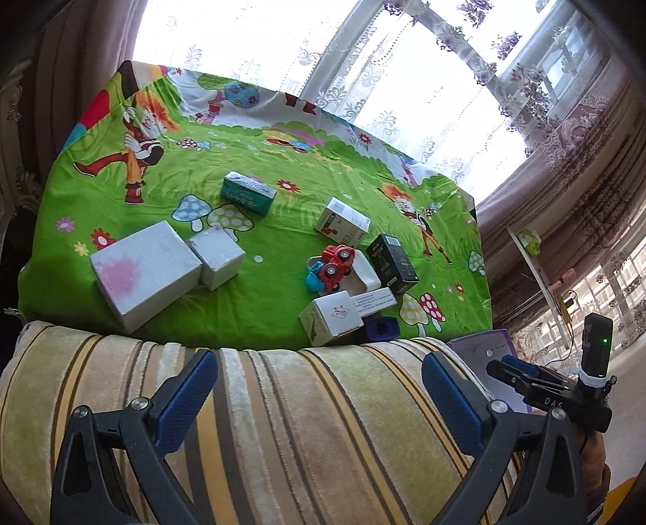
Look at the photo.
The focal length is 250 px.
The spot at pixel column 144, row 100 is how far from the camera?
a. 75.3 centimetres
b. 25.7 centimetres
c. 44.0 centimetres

b. 25.7 centimetres

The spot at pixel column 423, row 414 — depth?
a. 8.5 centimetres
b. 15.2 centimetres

b. 15.2 centimetres

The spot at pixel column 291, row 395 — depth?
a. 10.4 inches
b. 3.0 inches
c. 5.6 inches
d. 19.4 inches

c. 5.6 inches

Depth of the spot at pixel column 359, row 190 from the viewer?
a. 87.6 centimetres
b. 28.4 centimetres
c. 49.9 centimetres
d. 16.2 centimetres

c. 49.9 centimetres

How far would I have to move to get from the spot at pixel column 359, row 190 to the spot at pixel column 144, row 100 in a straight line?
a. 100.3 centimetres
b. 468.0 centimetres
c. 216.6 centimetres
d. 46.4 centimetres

d. 46.4 centimetres

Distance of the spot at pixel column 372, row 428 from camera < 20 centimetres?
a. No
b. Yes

b. Yes

